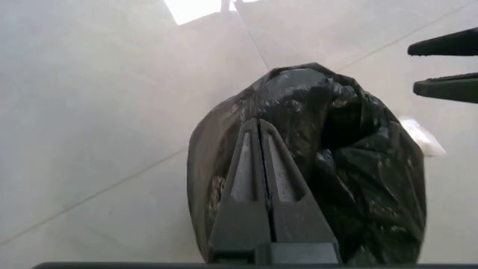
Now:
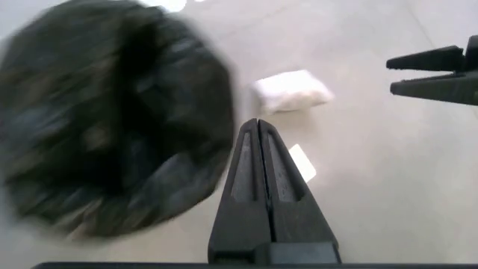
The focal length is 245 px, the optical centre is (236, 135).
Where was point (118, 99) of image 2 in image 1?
moved
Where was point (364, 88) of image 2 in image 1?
hidden
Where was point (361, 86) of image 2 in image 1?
hidden
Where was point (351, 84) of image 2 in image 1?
hidden
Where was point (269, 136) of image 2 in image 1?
on the gripper
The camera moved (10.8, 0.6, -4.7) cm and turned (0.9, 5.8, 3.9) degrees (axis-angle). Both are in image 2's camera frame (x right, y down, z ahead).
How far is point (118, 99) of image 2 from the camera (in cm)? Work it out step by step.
In image 1: it moved, so can't triangulate
Depth by eye ≈ 27.7 cm
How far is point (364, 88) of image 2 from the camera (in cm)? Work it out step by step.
In image 1: hidden, so can't triangulate
Depth by eye ≈ 67.9 cm
